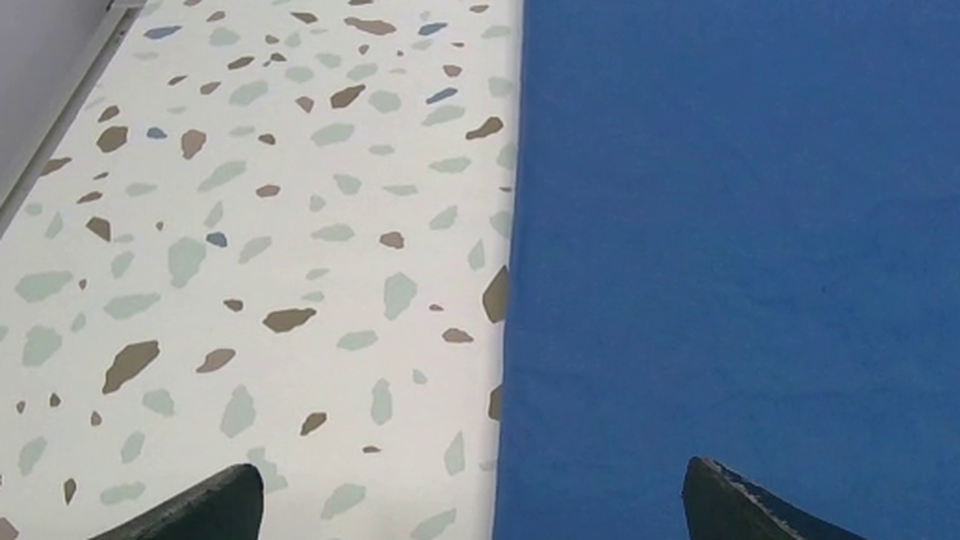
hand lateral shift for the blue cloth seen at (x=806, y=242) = 4.6 inches right
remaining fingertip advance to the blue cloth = 5.1 inches
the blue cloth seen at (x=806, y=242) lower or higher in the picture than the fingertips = higher
